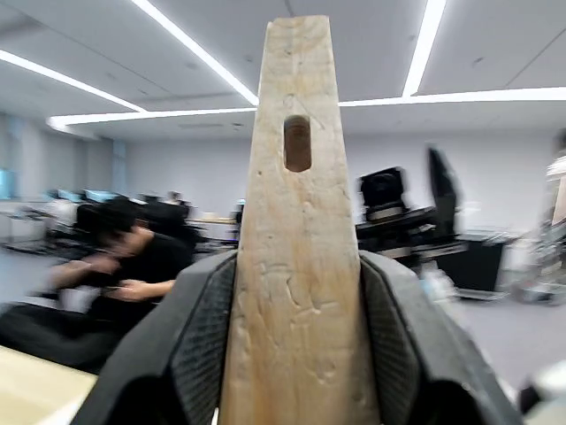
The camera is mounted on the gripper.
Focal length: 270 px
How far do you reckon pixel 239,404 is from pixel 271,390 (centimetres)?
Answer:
0.9 centimetres.
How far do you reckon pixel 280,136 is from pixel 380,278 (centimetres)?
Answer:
6.6 centimetres.
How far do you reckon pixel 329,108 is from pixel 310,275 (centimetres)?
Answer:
7.0 centimetres.
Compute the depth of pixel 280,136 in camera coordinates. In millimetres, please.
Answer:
105 millimetres.
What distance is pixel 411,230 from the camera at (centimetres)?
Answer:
24.7 centimetres.
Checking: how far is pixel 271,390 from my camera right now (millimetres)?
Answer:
71 millimetres.
